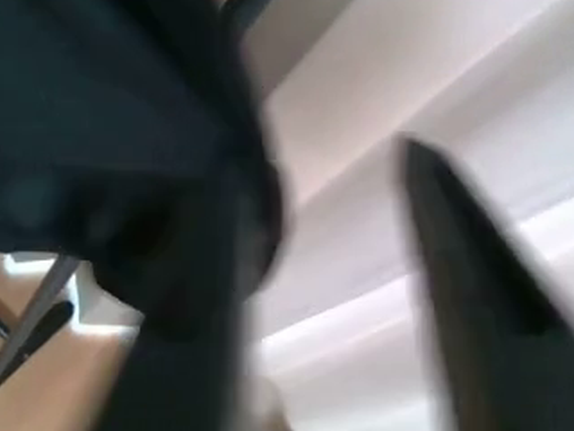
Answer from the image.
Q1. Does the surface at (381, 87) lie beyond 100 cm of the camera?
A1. no

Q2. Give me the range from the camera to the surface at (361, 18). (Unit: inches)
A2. 20.1 in

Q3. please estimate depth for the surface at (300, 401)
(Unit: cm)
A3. 106.9 cm

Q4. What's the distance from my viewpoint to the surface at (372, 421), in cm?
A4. 105.2 cm

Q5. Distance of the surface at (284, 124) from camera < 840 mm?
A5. yes

